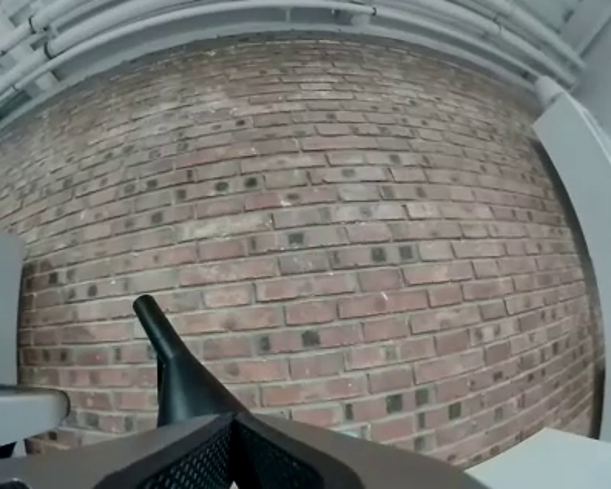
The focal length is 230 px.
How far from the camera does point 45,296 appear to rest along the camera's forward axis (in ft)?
1.28

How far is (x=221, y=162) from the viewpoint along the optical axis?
626mm

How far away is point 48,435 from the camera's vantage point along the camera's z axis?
0.24m

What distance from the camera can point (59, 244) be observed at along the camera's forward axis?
457 millimetres

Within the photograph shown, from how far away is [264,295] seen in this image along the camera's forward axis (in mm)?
506

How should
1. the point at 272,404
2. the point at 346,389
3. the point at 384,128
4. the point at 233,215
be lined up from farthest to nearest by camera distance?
the point at 384,128
the point at 233,215
the point at 346,389
the point at 272,404

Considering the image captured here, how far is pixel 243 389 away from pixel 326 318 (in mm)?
241

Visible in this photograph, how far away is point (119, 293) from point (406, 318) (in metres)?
0.71

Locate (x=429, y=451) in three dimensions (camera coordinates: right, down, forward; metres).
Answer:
(0.342, 0.471, 0.428)

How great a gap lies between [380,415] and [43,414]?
58.6 centimetres

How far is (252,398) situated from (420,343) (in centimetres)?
41.4

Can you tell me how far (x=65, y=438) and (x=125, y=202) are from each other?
2.280 ft

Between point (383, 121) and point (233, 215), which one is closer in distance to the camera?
point (233, 215)

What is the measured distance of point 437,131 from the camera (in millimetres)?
824

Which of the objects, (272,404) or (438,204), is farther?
(438,204)

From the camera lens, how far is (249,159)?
0.64 m

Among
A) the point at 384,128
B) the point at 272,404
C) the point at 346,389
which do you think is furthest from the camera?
the point at 384,128

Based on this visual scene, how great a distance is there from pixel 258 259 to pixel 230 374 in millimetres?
267

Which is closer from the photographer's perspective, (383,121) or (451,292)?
(451,292)

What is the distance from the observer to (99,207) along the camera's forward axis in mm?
521

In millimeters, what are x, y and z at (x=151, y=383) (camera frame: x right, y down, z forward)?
(-333, 304, 382)

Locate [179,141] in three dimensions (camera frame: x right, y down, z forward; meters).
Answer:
(-0.362, -0.335, 0.642)

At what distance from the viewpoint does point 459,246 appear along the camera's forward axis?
2.132ft
